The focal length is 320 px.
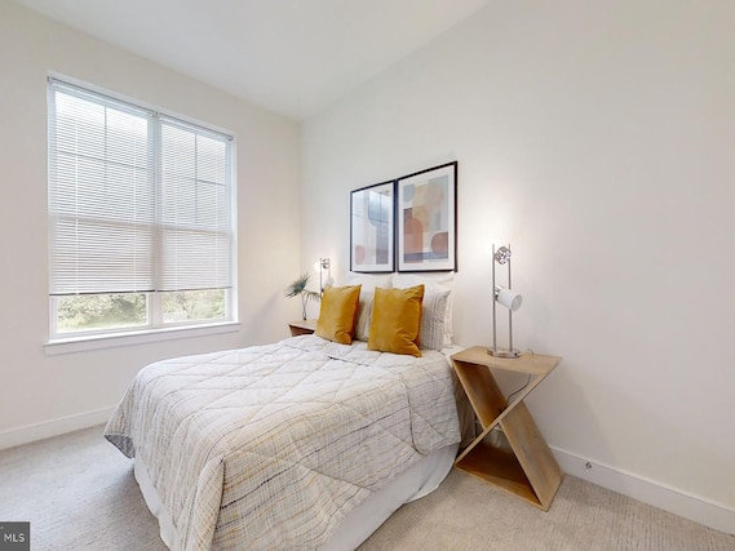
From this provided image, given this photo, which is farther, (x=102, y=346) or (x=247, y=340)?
(x=247, y=340)

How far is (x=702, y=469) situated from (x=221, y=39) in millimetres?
4079

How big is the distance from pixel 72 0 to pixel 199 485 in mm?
3232

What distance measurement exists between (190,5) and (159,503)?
3.08 m

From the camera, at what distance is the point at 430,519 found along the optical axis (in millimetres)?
1578

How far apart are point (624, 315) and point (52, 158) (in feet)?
13.1

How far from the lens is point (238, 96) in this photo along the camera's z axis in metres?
3.38

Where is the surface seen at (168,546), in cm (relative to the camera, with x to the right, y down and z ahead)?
(-83, 113, 131)

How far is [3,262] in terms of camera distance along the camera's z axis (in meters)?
2.13

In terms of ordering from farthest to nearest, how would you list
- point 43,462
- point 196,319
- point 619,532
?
point 196,319 > point 43,462 > point 619,532

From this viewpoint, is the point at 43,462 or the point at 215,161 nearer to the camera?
the point at 43,462

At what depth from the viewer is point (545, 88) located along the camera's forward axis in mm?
2085

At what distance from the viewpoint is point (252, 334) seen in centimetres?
356

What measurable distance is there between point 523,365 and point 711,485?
0.94 m

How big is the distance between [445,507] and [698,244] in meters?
1.79

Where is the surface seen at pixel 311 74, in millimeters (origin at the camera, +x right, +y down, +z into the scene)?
(-537, -1919, 3045)

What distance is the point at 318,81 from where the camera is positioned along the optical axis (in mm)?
3176

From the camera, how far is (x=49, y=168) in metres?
2.34

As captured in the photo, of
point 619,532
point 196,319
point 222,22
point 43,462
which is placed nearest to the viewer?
point 619,532

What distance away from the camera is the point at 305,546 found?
1110mm

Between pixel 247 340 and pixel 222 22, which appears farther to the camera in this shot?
pixel 247 340

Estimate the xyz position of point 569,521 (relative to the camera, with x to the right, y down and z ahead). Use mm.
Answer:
(953, 1174, 1578)

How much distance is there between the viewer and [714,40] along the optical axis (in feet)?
5.17
